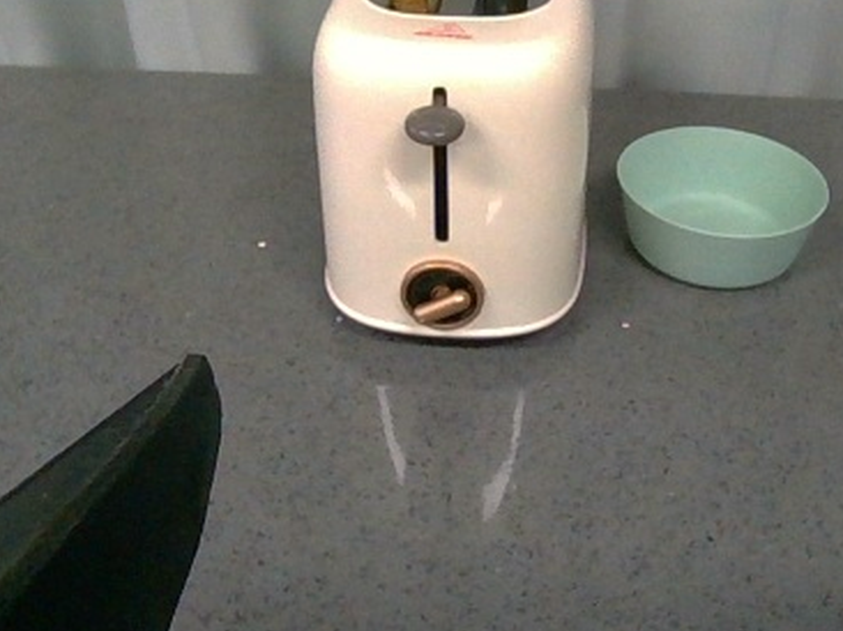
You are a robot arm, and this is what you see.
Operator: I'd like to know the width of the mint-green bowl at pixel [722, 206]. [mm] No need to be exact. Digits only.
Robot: 113
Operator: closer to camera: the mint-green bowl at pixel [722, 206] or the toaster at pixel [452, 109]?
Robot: toaster
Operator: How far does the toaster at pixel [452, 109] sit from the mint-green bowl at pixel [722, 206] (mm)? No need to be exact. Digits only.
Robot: 256
